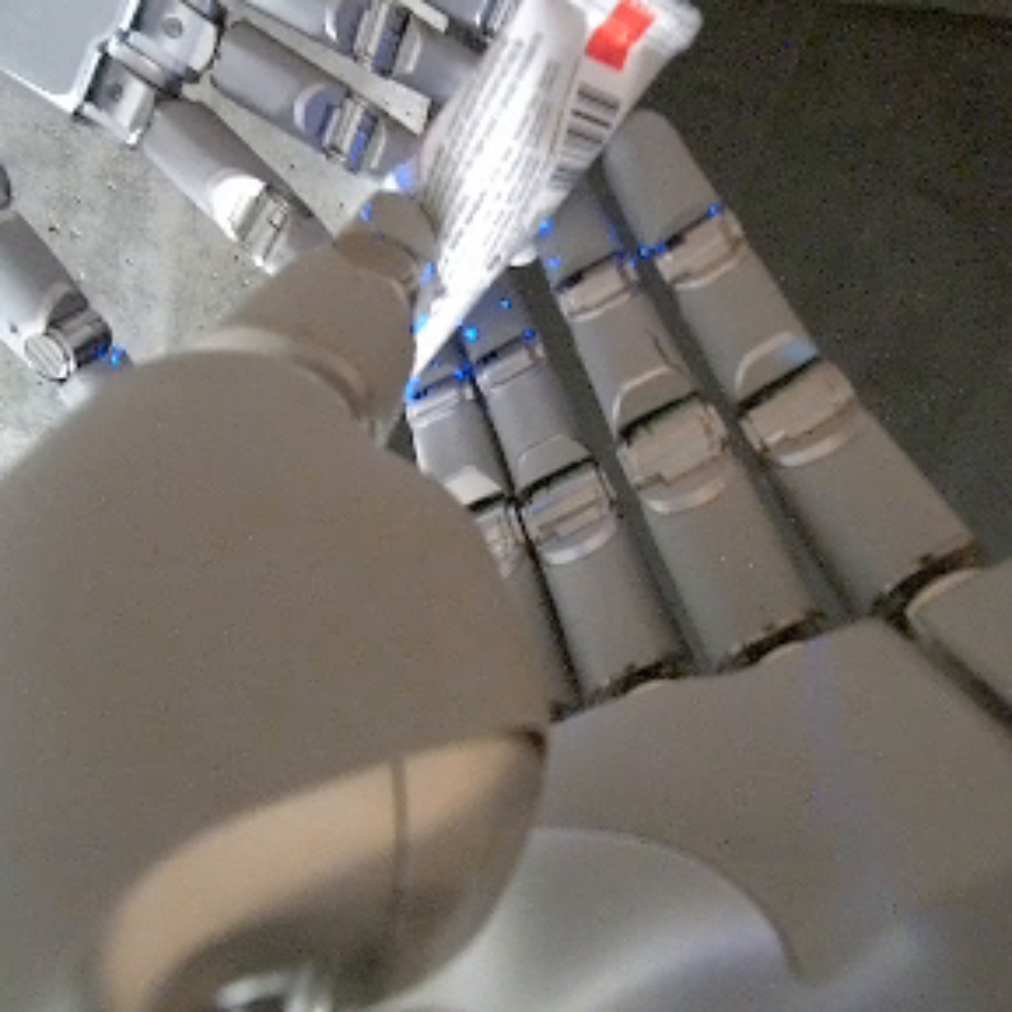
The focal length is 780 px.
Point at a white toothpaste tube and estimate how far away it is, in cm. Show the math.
Position in the image: (586, 43)
Endpoints: (450, 103), (564, 195)
Apparent span = √((564 − 450)² + (195 − 103)²) = 146 px
Physical span ≈ 2.3 cm
Depth = focal length × physical span ÷ apparent span = 780 × 2.3 ÷ 146 = 12.3 cm
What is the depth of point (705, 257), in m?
0.121
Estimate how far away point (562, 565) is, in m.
0.115
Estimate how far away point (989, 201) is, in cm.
45.0
